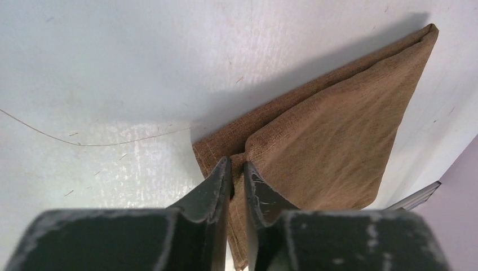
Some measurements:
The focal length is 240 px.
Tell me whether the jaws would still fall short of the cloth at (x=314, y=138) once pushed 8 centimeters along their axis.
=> no
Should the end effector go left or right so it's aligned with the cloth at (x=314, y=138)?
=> right
